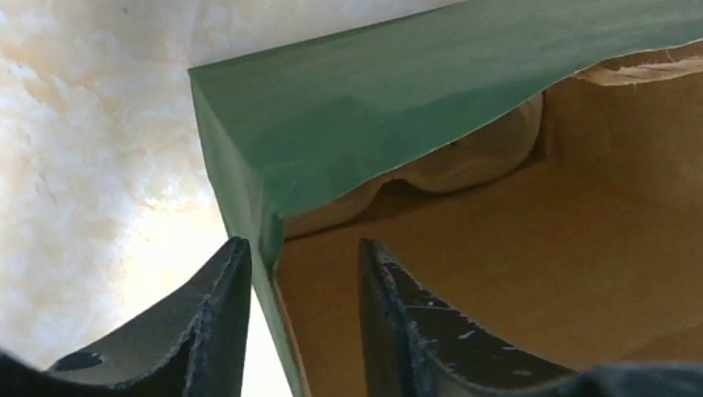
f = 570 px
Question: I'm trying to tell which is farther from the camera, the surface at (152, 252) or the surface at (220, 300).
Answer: surface at (152, 252)

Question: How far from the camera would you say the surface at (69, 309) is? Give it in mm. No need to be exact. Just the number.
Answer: 366

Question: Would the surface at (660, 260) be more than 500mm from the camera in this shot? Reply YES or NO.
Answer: NO

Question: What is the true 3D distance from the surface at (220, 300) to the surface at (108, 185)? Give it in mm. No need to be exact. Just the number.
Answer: 284

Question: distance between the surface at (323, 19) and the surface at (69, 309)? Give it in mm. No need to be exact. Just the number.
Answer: 255

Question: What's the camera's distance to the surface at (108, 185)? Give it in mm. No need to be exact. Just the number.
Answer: 353

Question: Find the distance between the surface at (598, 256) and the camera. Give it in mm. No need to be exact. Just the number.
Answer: 286

